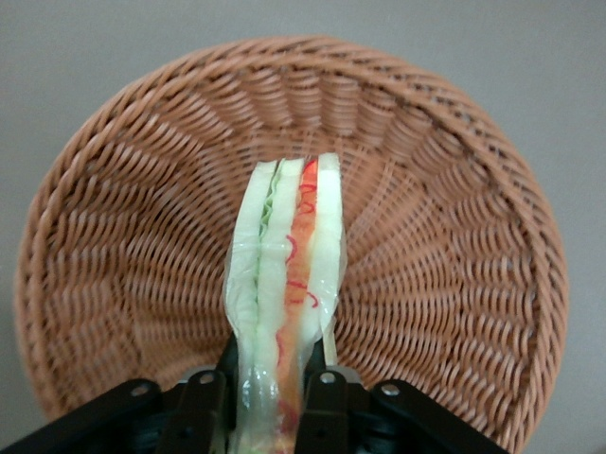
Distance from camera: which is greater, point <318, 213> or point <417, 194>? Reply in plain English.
It would be point <417, 194>.
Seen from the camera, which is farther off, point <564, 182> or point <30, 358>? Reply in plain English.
Point <564, 182>, it's more distant.
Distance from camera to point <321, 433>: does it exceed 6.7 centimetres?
yes
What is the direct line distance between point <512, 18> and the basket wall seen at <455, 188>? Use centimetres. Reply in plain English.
Somewhere around 11.7 centimetres.
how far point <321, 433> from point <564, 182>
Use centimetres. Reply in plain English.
Roughly 24.0 centimetres.
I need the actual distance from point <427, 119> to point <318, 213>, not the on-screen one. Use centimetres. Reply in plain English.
roughly 7.5 centimetres
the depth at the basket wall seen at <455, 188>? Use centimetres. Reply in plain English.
About 20.5 centimetres from the camera.
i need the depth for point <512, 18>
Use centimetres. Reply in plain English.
Its depth is about 22.4 centimetres.
